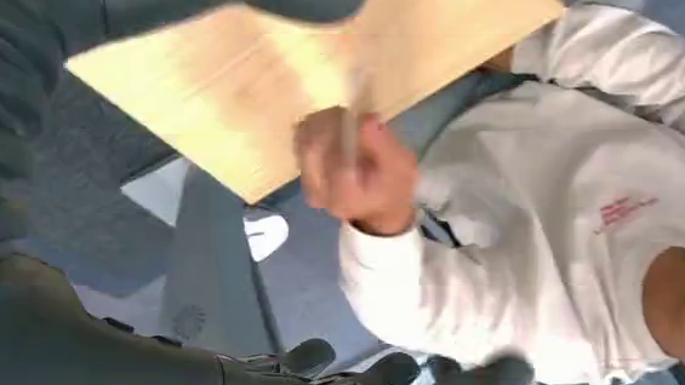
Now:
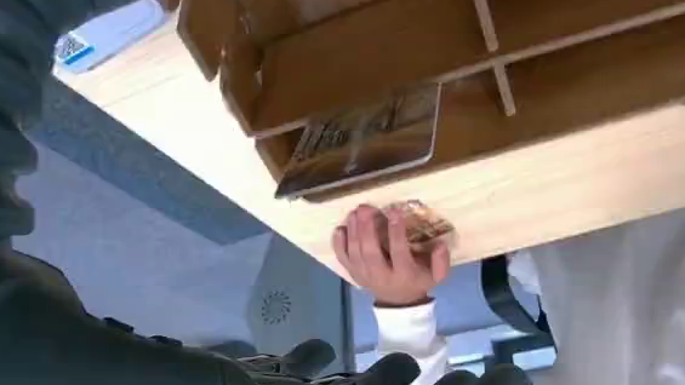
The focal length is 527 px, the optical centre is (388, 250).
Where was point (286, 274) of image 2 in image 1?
[193, 286]
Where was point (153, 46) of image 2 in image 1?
out of view
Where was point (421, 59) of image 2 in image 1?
out of view
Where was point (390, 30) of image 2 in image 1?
out of view
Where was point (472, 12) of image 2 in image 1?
out of view
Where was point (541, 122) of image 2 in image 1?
out of view
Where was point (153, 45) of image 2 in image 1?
out of view
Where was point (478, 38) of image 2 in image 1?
out of view
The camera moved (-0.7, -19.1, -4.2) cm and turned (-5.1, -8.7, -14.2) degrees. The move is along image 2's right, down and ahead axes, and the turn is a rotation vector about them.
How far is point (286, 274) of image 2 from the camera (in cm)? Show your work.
Same point in image 1: (193, 286)
Lens distortion: small
With the camera's turn undone = (193, 286) rotated by (5.1, 8.7, 14.2) degrees = (282, 202)
Parallax in y = 202 - 274 = -72 px
Pixels from centre = 202 - 250 = -48 px
Depth = (focal length * move down - pixels from centre * move ahead) / parallax = (527 * (-19.1) - (-48) * (-4.2)) / (-72) = (-10065.7 - 201.6) / (-72) = -10267.3 / (-72) = 142.6 cm
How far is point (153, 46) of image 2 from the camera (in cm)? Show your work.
Same point in image 1: out of view, so can't triangulate
Estimated depth ≈ 31.2 cm
